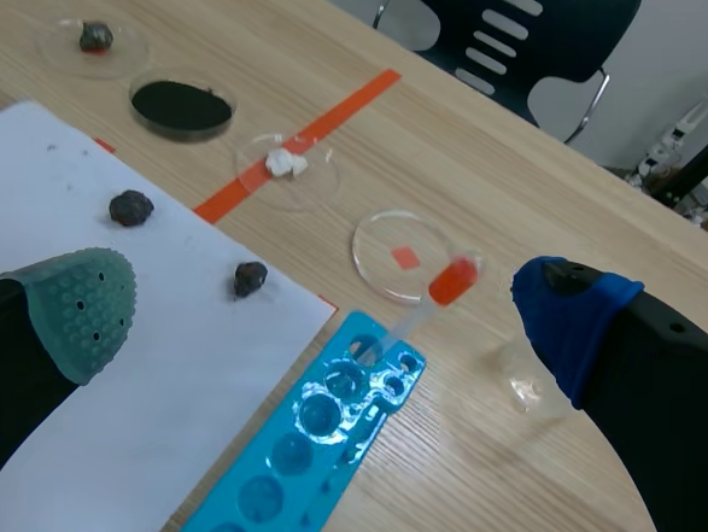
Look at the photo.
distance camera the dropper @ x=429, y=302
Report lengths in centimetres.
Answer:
20.3 centimetres
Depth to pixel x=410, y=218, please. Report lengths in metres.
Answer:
0.416 metres
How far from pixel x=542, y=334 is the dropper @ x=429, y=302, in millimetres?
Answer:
103 millimetres
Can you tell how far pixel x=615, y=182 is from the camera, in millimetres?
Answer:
542 millimetres
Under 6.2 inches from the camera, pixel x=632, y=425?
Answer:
yes
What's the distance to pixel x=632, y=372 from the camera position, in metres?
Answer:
0.079 metres
